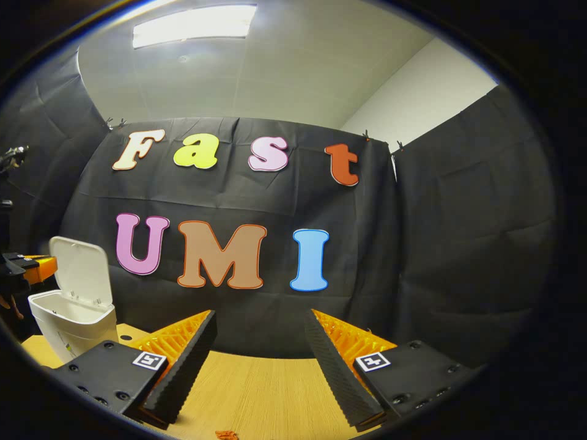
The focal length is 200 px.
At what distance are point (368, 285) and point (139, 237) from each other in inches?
41.15

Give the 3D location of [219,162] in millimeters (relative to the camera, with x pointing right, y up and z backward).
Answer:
(-342, 321, -887)

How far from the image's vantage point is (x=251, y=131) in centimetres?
101.9

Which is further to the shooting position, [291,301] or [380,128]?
[380,128]

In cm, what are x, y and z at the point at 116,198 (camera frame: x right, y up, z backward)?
(-83.2, 15.1, -68.4)

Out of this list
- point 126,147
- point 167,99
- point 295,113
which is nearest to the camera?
point 126,147

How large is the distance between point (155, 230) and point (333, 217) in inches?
30.78

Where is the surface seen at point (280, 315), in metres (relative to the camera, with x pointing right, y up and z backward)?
(-0.039, -0.420, -0.710)

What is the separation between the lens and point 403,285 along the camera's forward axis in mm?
842

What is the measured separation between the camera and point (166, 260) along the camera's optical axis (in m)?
0.685

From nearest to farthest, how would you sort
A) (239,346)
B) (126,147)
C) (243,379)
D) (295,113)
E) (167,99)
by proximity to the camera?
(243,379) < (239,346) < (126,147) < (167,99) < (295,113)

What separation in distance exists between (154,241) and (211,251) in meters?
0.272

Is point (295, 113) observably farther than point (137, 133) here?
Yes

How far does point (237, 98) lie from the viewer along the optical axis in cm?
183.5

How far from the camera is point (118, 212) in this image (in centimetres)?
67.5

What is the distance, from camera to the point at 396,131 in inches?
60.18

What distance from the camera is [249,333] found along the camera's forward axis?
0.669m

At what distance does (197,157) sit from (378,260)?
1.019m

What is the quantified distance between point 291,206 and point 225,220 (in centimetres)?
28.2

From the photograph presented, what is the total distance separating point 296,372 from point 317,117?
2.960 metres

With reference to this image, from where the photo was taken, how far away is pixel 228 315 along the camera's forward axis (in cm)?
67.6

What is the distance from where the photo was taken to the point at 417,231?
88.8 centimetres
